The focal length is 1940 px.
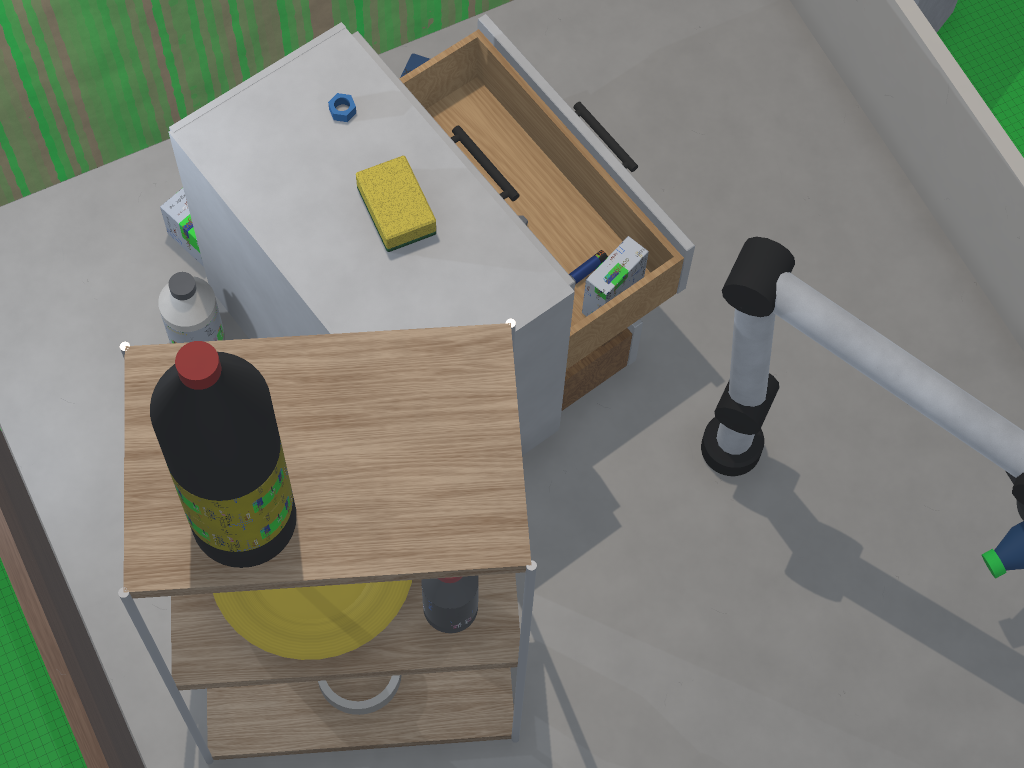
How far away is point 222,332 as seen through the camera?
2315 millimetres

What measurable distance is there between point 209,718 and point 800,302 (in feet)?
2.605

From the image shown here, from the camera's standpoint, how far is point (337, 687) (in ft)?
7.048

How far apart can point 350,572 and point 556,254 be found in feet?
2.417

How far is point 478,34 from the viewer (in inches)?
89.52

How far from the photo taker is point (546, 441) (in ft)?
7.524

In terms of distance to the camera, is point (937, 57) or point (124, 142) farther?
point (124, 142)

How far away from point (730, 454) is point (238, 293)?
1.959 ft

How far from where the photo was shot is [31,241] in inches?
94.02

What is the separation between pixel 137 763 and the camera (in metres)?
2.592

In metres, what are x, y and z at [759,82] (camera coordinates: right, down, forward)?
(0.319, -0.389, 2.506)

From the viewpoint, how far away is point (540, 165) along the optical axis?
7.545ft

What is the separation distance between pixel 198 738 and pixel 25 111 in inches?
42.84

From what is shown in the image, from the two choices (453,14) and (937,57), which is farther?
(453,14)

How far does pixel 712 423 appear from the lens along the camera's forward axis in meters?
2.269

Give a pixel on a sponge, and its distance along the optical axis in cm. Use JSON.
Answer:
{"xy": [396, 203], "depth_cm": 197.6}

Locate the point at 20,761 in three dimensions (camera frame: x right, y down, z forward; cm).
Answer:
(-74.4, 57.1, 294.2)

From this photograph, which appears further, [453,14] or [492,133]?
[453,14]
